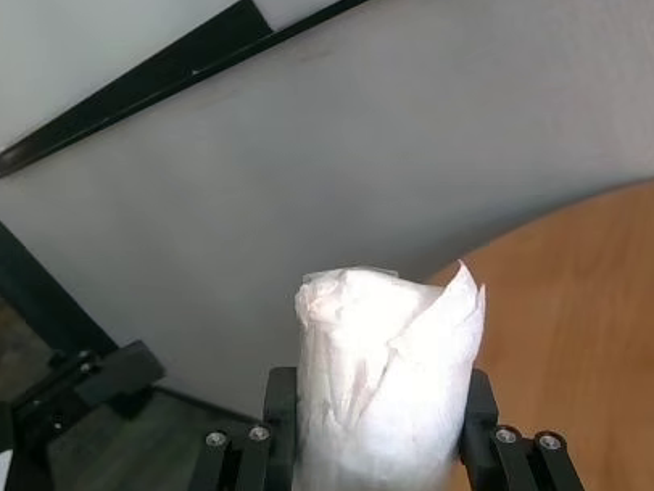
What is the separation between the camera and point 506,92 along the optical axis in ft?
1.861

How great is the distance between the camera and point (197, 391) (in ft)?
6.924

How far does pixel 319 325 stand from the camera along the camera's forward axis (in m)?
0.142

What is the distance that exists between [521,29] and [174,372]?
1835 millimetres

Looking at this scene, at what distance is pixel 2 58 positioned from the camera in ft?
3.762

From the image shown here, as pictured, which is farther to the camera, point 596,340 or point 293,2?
point 293,2

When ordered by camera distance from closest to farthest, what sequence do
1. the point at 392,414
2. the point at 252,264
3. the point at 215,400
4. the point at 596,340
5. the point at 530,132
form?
the point at 392,414 < the point at 596,340 < the point at 530,132 < the point at 252,264 < the point at 215,400

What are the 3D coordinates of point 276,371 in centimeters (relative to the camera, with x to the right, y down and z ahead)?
(-1.3, 3.2, 16.3)

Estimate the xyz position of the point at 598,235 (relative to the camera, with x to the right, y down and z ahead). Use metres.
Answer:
(0.222, -0.008, 0.514)

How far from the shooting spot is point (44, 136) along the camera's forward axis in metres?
1.283

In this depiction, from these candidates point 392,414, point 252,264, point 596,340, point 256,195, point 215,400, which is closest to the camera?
point 392,414

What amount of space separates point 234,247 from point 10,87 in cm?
54.0

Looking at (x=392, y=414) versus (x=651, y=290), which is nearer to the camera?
(x=392, y=414)

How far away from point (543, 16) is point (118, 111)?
721 millimetres

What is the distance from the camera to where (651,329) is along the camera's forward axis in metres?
0.411

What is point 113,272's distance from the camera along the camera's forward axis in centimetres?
171.1

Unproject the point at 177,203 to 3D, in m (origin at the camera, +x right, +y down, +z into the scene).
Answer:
(-0.270, -0.076, 1.157)

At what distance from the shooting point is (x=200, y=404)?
2216mm

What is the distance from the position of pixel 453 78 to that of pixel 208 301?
96.1 centimetres

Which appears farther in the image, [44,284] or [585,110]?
[44,284]

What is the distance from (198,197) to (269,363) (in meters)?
0.531

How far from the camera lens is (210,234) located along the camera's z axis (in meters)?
1.172

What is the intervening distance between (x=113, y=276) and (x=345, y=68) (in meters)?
1.242
